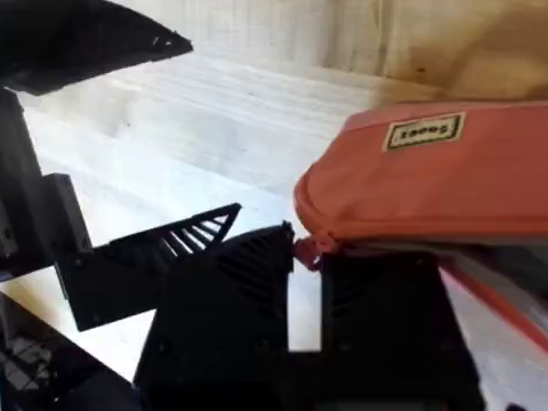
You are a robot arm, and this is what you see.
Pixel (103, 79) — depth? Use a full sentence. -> From the lens, pixel (103, 79) is about 14.8 inches away.
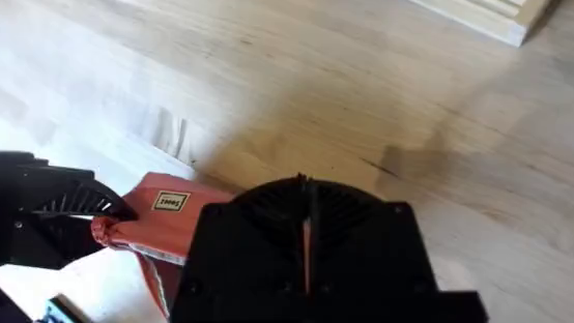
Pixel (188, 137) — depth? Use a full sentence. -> From the lens, pixel (188, 137) is about 16.5 inches away.
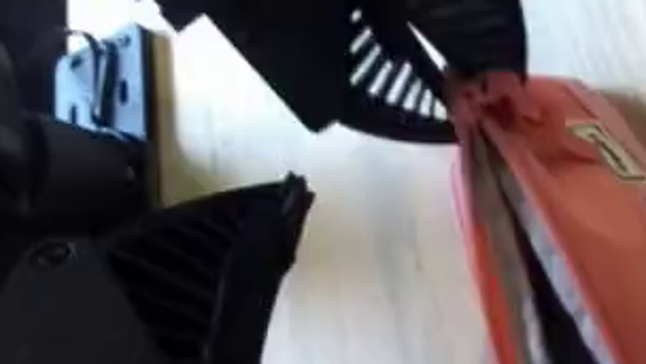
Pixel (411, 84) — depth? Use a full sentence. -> From the lens, pixel (411, 84) is about 10.3 inches away.
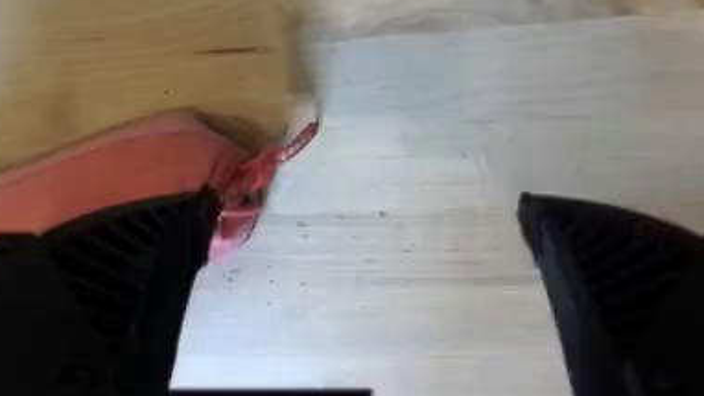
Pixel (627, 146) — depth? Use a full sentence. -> From the lens, pixel (627, 146) is about 12.5 inches away.
